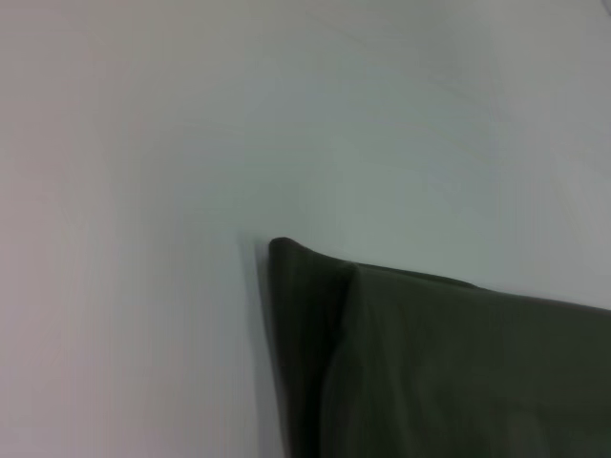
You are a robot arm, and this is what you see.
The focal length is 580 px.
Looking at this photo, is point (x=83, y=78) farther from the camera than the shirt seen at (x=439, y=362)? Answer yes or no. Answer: No.
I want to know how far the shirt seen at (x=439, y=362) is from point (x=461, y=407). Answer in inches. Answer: Approx. 0.9 inches.
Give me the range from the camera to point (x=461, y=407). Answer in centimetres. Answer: Approx. 27.4 centimetres.
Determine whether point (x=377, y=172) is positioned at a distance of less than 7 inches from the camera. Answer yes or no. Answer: No.
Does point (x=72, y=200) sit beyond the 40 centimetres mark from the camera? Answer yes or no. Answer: No.
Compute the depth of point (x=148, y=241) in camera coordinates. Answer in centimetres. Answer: Approx. 22.1 centimetres.
